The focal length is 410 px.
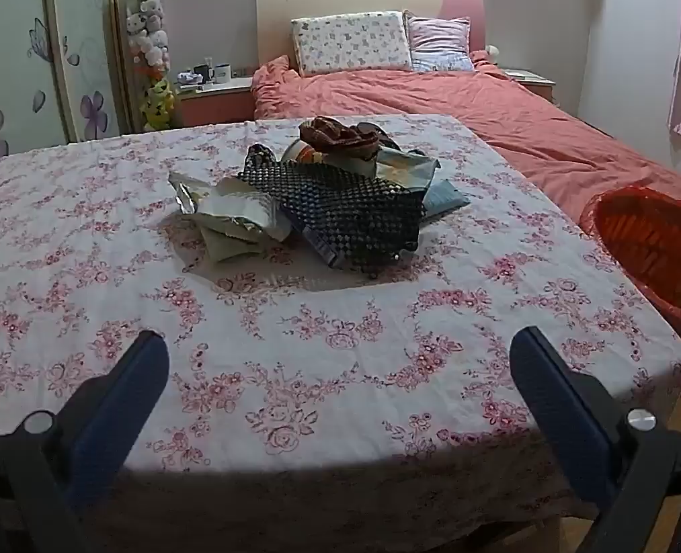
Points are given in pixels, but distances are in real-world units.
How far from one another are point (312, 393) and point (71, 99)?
1.924 meters

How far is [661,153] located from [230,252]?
122.27 inches

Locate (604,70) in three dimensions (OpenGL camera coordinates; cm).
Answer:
(211.6, 155.1, -248.6)

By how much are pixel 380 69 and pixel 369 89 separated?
433mm

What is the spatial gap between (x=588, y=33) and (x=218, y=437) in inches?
145.15

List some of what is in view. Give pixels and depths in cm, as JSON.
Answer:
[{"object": "table", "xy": [7, 266], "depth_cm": 33.1}]

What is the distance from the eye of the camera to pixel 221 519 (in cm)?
21.9

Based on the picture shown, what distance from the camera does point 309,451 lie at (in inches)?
8.43

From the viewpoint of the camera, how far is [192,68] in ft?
7.268

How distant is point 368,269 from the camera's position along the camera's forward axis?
33.9 centimetres

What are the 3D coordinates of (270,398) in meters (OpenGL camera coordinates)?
(-0.042, -0.075, -0.241)

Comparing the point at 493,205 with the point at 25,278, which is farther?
the point at 493,205

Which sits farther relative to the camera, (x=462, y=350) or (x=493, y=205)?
(x=493, y=205)

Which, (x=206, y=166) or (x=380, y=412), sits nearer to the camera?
(x=380, y=412)

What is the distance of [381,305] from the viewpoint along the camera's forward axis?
1.011 feet

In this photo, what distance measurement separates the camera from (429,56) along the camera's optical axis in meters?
2.193

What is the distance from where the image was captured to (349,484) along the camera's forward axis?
21.4 centimetres

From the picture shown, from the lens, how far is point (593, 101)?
2.700m
